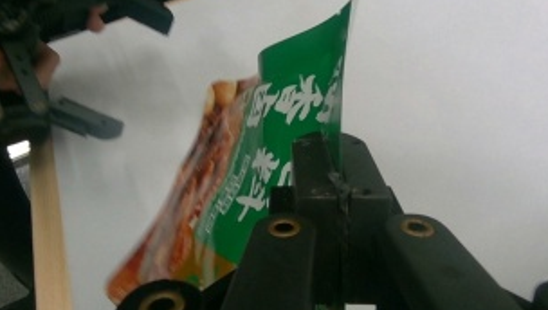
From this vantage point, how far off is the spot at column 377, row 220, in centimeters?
7.8
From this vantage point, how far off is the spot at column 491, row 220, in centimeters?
24.0
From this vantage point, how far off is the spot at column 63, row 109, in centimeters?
24.5
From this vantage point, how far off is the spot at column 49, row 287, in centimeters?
26.2
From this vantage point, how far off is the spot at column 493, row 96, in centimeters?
29.3
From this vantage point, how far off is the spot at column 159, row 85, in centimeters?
35.5
